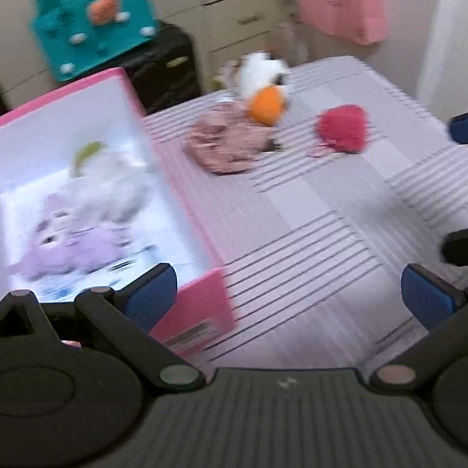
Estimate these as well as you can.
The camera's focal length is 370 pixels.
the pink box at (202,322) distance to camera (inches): 9.6
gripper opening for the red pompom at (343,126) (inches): 2.5
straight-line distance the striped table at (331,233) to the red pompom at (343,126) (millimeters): 130
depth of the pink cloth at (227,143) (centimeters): 39.8
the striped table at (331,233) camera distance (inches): 14.2
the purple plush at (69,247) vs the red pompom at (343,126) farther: red pompom
